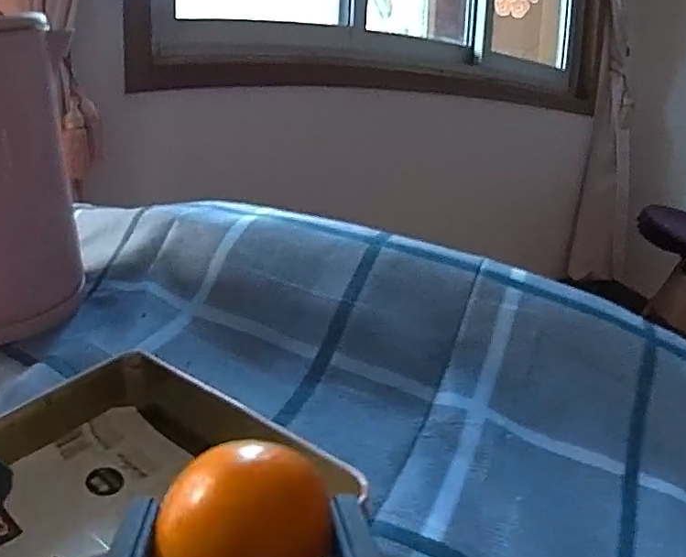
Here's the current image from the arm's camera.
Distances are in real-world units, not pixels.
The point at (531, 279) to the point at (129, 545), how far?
34.6 cm
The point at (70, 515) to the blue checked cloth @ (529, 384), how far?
27.1 cm
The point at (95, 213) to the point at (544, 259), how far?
211.0 cm
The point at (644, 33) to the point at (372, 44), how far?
148.8 cm
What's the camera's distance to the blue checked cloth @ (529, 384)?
33.3 cm
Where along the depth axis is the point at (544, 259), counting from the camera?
230.0 cm
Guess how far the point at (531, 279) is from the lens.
38.2 cm
